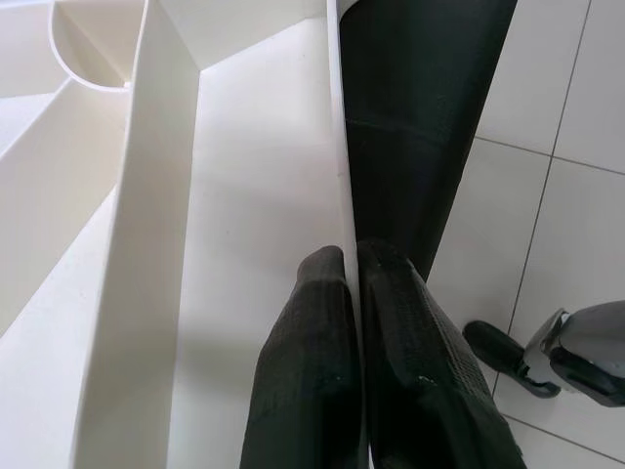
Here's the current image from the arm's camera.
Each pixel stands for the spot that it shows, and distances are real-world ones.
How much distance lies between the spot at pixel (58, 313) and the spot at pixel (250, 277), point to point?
3.6 inches
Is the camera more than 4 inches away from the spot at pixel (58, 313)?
yes
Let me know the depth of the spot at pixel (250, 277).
5.9 inches
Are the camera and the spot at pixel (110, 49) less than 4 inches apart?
no
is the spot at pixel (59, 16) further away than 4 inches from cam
yes
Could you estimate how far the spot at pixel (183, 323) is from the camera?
5.8 inches
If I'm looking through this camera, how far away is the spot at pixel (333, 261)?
3.3 inches
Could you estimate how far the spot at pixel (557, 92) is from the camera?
35.2 inches
